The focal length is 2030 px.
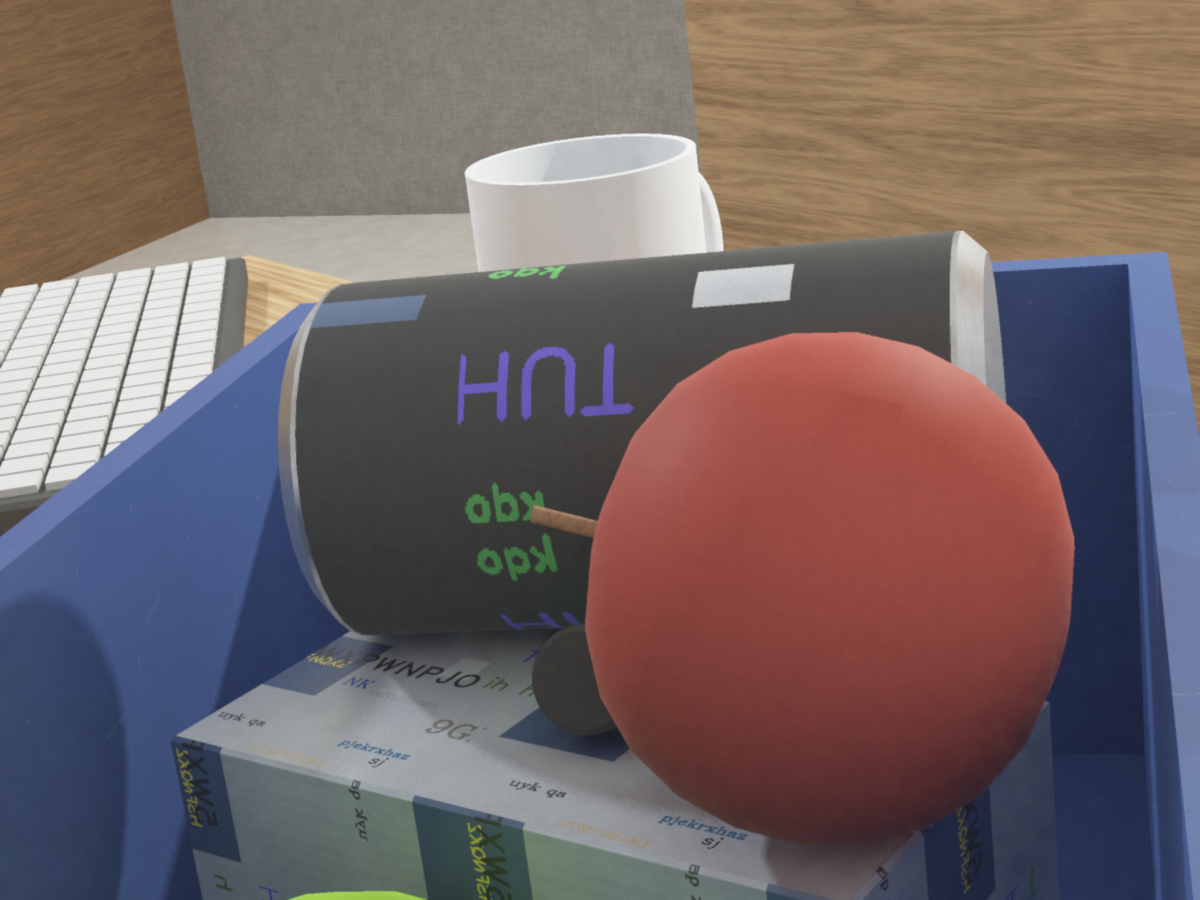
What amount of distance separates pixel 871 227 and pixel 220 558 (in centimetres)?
82.5

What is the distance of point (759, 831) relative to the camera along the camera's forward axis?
0.278 meters

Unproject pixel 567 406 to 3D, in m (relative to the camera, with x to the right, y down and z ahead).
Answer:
(-0.005, -0.007, 0.338)

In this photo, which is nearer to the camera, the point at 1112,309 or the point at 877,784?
the point at 877,784

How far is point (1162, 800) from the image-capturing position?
31.5 centimetres

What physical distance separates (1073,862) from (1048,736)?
0.111 metres

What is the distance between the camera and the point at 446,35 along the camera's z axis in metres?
4.531

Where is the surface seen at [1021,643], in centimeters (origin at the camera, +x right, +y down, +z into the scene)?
(5.4, 2.5, 26.2)

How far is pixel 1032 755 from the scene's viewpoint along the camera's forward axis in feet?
1.066

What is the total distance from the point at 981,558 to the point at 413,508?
0.119 metres

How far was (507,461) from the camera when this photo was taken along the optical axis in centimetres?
34.0

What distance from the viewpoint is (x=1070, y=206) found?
106.2cm

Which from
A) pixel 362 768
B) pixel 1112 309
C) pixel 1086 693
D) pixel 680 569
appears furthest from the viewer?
pixel 1086 693

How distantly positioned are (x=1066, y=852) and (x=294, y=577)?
0.179 meters

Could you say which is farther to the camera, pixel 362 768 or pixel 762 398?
pixel 362 768

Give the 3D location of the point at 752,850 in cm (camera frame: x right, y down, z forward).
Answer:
(2.2, 5.8, 29.4)

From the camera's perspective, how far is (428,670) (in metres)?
0.367

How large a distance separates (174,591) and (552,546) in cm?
9.2

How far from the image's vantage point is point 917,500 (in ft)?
0.843

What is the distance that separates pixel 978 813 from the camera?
31.0cm

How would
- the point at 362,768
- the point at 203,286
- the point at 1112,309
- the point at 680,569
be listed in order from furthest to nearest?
the point at 203,286 > the point at 1112,309 > the point at 362,768 > the point at 680,569

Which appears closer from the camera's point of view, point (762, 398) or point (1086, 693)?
point (762, 398)

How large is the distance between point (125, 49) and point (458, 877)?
458.3cm
